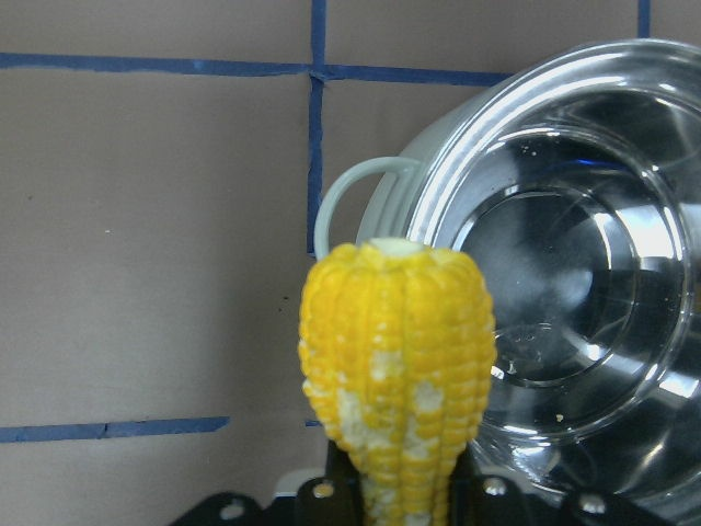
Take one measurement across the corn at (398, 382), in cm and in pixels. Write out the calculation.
Real span ≈ 5.0 cm
Edge pixels: (303, 382), (490, 382)
Span in the image = 490 - 303 = 187 px
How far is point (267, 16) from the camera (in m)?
0.338
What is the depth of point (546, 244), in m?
0.348
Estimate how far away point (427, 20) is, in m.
0.351
